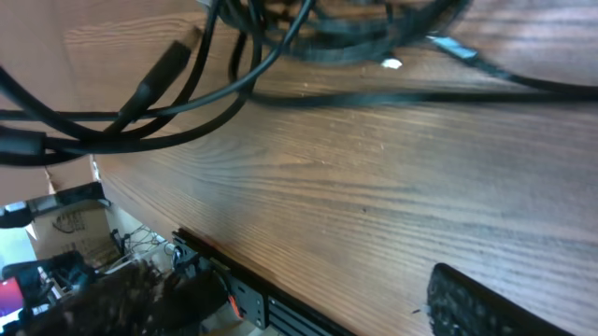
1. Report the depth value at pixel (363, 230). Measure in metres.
0.31 metres.
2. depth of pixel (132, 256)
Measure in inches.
I'd estimate 120 inches.
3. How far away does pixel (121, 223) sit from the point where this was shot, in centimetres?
About 306 centimetres from the camera.
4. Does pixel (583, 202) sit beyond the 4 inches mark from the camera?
yes
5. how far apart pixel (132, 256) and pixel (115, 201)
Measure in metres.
Estimated: 2.68 metres.
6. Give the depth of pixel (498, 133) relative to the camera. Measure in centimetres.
The camera is 21 centimetres from pixel (498, 133).
